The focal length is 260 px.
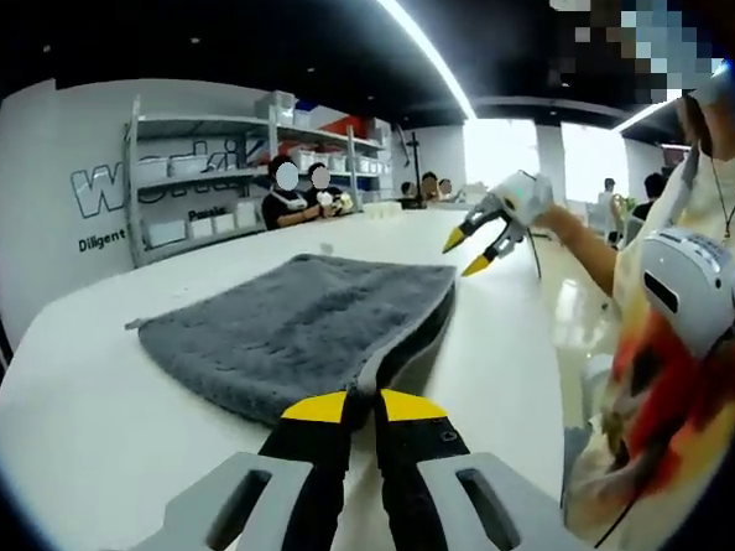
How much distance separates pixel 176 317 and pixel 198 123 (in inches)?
96.60

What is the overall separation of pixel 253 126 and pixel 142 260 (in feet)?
5.857

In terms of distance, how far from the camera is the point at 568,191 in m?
4.347

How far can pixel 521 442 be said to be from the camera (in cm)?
11.8

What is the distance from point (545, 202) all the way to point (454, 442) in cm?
36.6

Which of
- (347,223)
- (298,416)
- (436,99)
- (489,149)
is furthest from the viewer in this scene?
(489,149)

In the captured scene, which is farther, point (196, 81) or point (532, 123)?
point (532, 123)

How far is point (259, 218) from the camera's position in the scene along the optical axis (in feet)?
8.863

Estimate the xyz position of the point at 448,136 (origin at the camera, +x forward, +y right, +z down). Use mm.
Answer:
(5385, 1922, -3261)

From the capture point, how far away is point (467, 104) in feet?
12.470

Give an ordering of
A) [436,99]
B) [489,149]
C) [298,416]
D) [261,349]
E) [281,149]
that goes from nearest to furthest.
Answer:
1. [298,416]
2. [261,349]
3. [281,149]
4. [436,99]
5. [489,149]

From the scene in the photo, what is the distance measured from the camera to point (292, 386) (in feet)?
0.500

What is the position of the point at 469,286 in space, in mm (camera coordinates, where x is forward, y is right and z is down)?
(378, 155, 17)

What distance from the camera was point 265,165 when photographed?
298.0 centimetres

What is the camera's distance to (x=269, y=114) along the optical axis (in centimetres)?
241.3

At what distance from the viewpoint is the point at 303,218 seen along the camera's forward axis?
1.614m

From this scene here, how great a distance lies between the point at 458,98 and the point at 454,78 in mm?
784

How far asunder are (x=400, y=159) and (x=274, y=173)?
4764 mm

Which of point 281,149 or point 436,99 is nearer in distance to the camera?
point 281,149

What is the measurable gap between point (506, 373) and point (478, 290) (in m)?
0.194

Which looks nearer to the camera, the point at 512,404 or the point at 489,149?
the point at 512,404

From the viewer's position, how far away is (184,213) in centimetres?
221.6

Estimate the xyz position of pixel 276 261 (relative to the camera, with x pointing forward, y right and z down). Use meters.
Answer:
(0.600, -0.216, -0.033)
